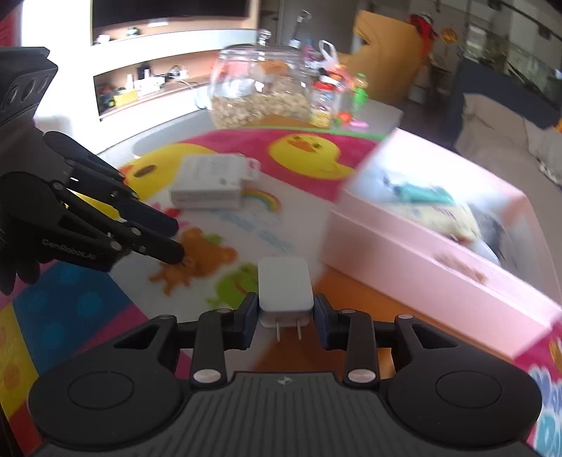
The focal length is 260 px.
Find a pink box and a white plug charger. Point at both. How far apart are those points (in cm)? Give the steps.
Pink box: pixel (432, 250), depth ~ 14.7 cm
White plug charger: pixel (285, 287), depth ~ 13.6 cm
Difference across the image ~ 9.5 cm
Depth difference = 14.7 - 13.6 = 1.1 cm
Total distance = sqrt(difference across the image**2 + depth difference**2) = sqrt(9.5**2 + 1.1**2) = 9.6 cm
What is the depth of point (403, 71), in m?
1.514
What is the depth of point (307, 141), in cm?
37.6
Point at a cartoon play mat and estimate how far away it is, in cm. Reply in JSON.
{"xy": [246, 225], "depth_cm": 23.3}
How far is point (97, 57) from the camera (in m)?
1.100
